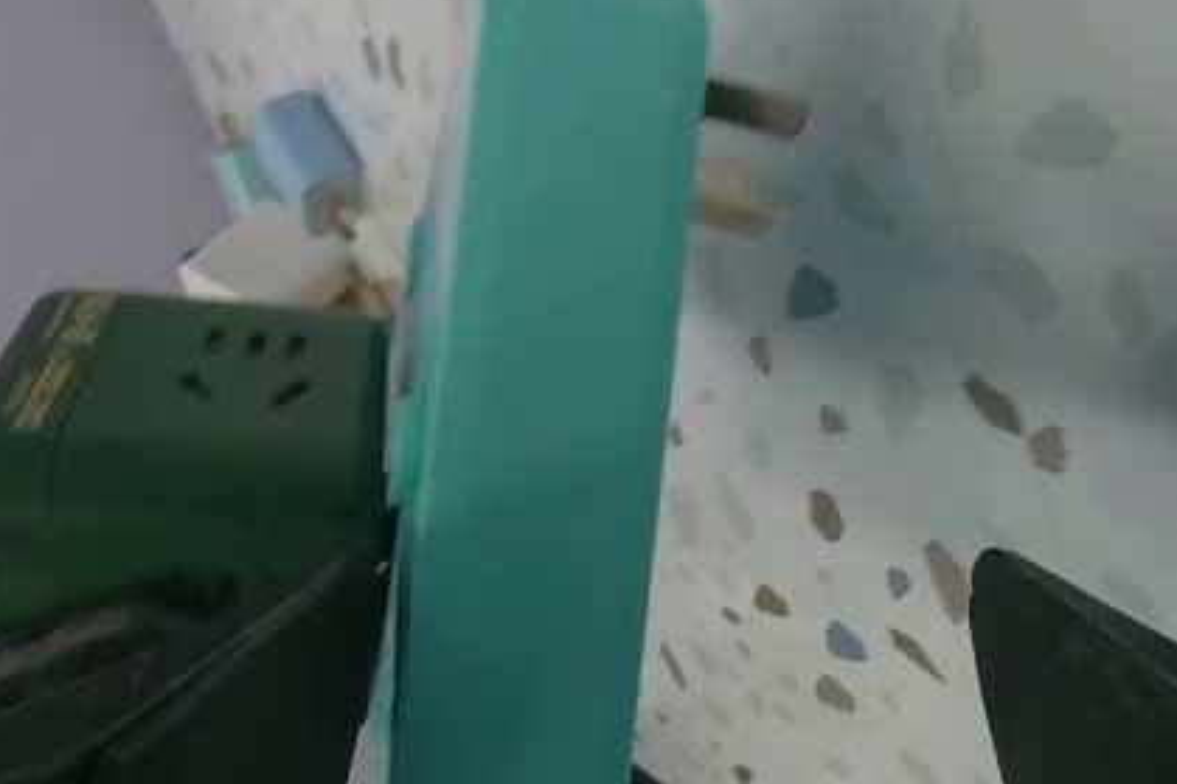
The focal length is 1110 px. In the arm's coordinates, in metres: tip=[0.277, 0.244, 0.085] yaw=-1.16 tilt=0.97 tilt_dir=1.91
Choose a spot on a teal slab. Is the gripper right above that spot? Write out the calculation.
Teal slab: at (549, 453)
Spot straight below the gripper: (672, 577)
Error right in the picture ~ -0.010 m
Error up in the picture ~ 0.023 m
Picture right, in the arm's axes = (cos(yaw), sin(yaw)) = (cos(-1.16), sin(-1.16)) = (0.399, -0.917)
Picture up, in the arm's axes = (-sin(yaw), cos(yaw)) = (0.917, 0.399)
Move = error right * picture right + error up * picture up = -0.010 * (0.399, -0.917) + 0.023 * (0.917, 0.399) = (0.017, 0.018) m
Goal = tip + move = (0.277, 0.244) + (0.017, 0.018) = (0.294, 0.262) m
Distance to move = sqrt(0.017**2 + 0.018**2) = 0.025 m
Lined up (within 0.02 m)? 0.025 >= 0.02, so no
